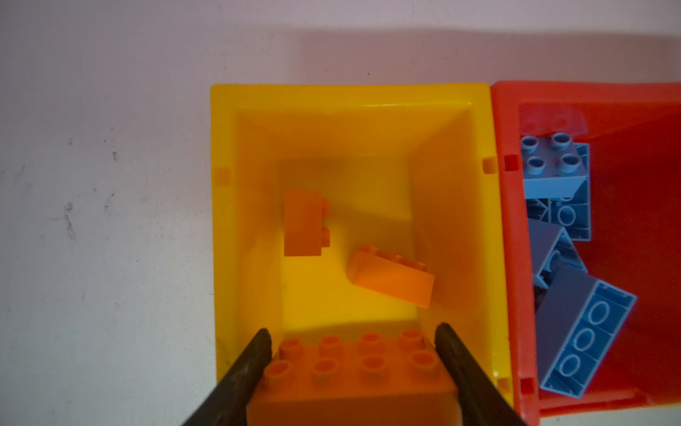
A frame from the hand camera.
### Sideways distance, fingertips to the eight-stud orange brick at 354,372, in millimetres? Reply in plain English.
I need to move sideways to line up with the eight-stud orange brick at 354,372, and the move is 4 millimetres to the right.

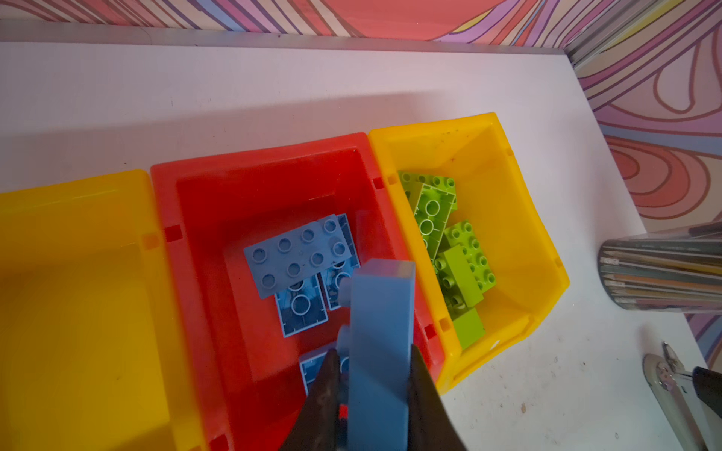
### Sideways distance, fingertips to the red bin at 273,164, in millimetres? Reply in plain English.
I need to move sideways to line up with the red bin at 273,164, and the move is 50 millimetres to the left.

